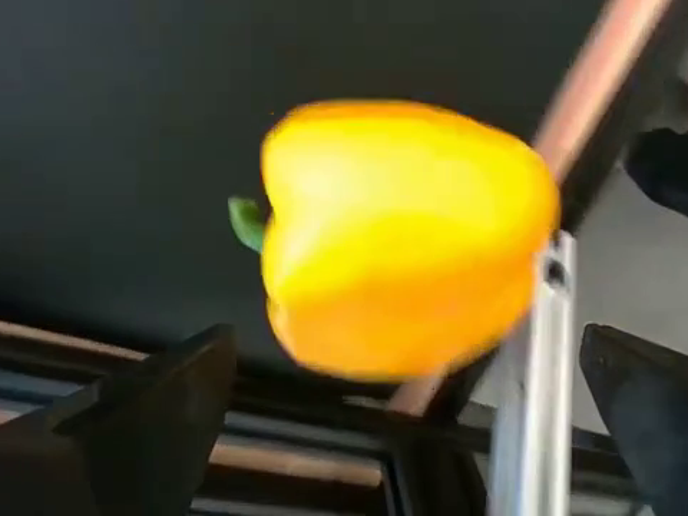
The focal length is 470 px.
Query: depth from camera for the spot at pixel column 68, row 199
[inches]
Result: 6.2
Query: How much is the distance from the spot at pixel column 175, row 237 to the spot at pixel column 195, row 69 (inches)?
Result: 2.3
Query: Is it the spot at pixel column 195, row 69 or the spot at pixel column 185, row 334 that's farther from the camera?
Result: spot at pixel column 185, row 334
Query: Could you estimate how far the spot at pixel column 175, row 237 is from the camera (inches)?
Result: 6.6
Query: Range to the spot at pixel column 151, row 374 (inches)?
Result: 3.1
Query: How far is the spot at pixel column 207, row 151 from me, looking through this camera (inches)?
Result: 6.1
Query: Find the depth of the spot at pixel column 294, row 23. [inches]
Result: 5.5
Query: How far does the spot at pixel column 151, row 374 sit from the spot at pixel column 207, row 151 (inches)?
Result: 3.7
